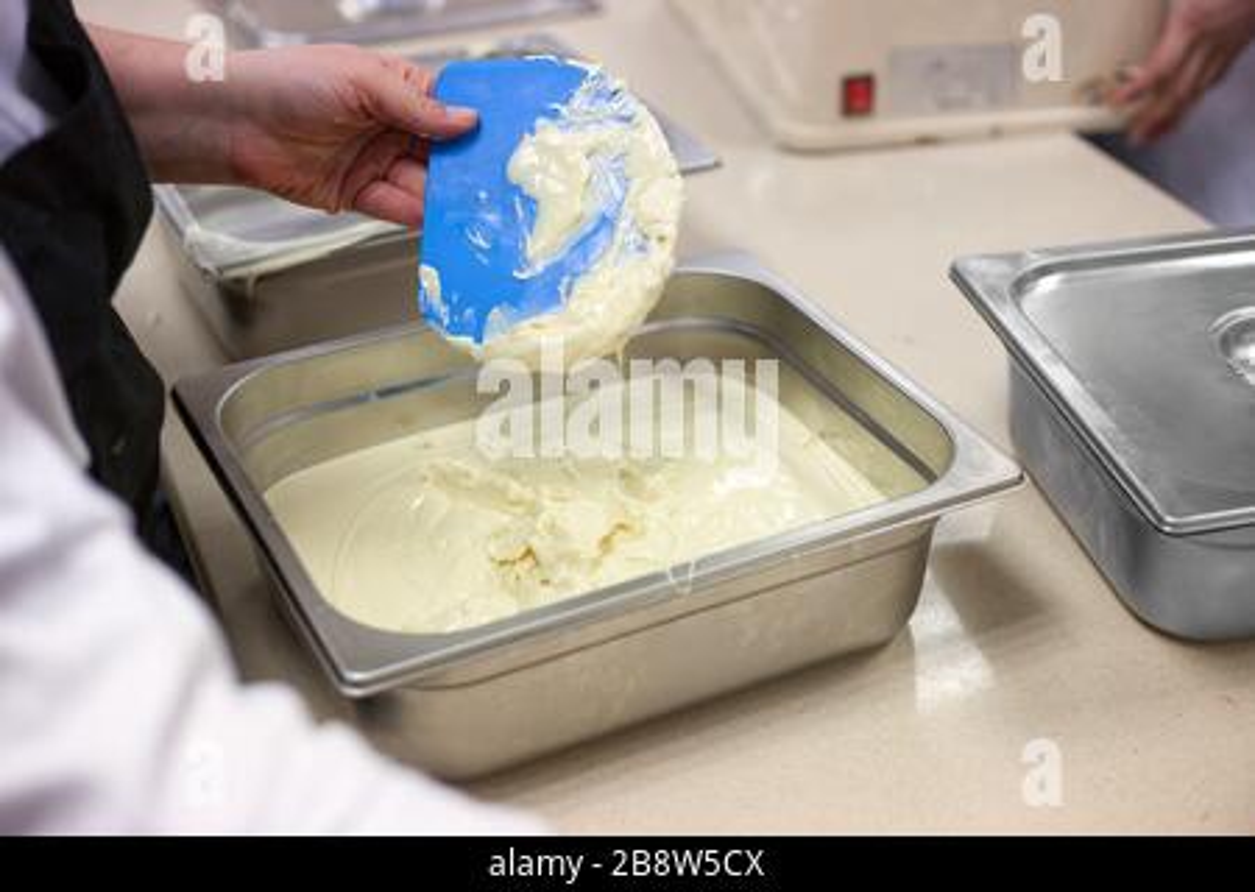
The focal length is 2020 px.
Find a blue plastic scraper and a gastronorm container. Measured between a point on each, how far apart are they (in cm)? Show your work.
Blue plastic scraper: at (497, 207), depth ~ 89.8 cm
Gastronorm container: at (637, 617), depth ~ 77.8 cm
Offset in the image plane ~ 18.3 cm
Depth offset = 89.8 - 77.8 = 12.0 cm
Straight-line distance = sqrt(offset in the image plane**2 + depth offset**2) = sqrt(18.3**2 + 12.0**2) = 21.9 cm
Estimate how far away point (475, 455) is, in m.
0.957
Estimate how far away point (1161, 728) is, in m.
0.828
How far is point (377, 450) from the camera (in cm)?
96.3
